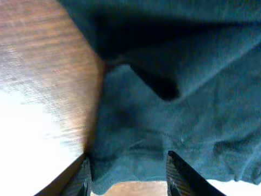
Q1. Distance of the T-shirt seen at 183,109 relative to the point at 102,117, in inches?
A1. 1.6 inches.

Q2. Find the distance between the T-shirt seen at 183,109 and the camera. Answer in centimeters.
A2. 8.7 centimeters.

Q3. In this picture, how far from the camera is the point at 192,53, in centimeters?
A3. 6.8 centimeters.

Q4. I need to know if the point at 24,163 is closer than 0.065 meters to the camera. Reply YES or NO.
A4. NO.

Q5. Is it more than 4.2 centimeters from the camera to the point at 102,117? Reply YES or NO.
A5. YES.

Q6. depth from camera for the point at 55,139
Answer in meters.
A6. 0.085 meters.

